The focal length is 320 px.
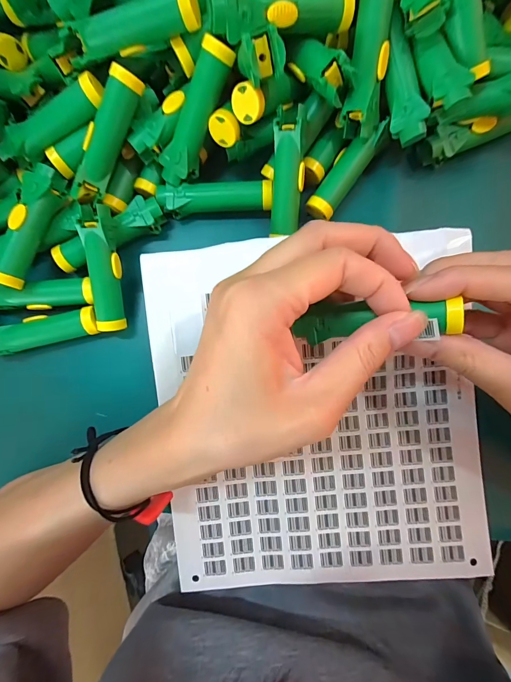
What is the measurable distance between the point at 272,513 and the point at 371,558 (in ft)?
0.239

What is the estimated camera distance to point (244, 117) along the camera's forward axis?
192 millimetres

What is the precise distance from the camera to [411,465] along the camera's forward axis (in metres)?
0.218

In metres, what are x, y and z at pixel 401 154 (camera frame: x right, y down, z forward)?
(0.107, -0.136, 0.233)

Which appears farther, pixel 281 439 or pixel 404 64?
pixel 404 64

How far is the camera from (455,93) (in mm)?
182

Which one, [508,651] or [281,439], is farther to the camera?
[508,651]

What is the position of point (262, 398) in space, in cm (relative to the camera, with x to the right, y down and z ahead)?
(0.3, 2.2, 12.5)

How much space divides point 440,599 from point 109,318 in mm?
412

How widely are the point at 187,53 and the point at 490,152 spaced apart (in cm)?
22.8

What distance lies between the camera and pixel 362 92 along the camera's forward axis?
193mm

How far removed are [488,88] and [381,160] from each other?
0.068 m

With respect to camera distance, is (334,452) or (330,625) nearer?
(334,452)

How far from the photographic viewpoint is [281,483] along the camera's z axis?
0.719 feet

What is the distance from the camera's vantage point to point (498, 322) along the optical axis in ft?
0.555

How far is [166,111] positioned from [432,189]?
20.6cm

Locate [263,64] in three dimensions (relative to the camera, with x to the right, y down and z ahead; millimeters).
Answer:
(4, -147, 171)

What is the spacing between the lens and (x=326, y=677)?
224mm

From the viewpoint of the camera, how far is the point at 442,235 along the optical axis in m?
0.204

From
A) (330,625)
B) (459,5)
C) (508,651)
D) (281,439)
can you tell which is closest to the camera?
(281,439)

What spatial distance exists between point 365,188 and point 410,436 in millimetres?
181

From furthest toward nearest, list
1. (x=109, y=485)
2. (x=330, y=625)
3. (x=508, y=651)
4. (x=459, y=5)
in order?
(x=508, y=651)
(x=330, y=625)
(x=459, y=5)
(x=109, y=485)

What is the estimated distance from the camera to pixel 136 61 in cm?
20.6
